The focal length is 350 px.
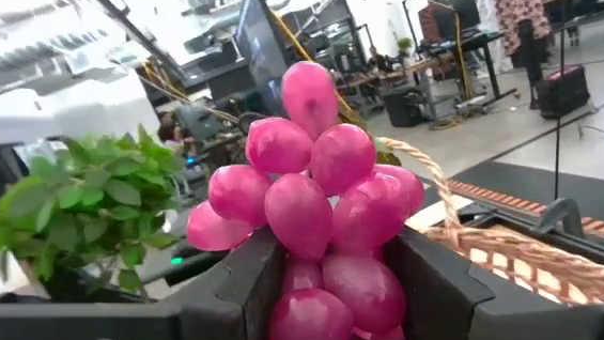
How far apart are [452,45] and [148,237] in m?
4.710

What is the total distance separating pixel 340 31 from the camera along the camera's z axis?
5.459 meters

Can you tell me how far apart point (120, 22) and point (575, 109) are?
4.420 meters

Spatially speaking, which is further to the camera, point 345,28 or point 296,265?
point 345,28

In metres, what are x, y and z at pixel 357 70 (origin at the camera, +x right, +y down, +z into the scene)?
(0.905, -1.623, 5.608)

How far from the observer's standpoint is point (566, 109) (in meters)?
3.311

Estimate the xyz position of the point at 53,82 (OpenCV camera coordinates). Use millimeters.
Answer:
(-3380, -1187, 4699)

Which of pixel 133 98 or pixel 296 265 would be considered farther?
pixel 133 98

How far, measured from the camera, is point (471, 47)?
4196mm

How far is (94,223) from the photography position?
14.51 inches

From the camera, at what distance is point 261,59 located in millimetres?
1066

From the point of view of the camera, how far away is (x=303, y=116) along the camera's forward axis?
106 millimetres

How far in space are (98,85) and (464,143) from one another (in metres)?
4.782

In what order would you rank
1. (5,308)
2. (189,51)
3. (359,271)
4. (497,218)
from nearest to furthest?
1. (5,308)
2. (359,271)
3. (497,218)
4. (189,51)

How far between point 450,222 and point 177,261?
30.73 inches

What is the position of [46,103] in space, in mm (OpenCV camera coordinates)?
(-3485, -911, 4702)

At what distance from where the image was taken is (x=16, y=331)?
3.4 centimetres

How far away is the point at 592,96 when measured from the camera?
3.338 m

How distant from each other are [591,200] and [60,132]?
5.868 metres

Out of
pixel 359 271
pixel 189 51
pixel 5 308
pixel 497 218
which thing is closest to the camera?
pixel 5 308

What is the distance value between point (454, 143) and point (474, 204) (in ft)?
10.836

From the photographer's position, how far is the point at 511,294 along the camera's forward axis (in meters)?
0.060
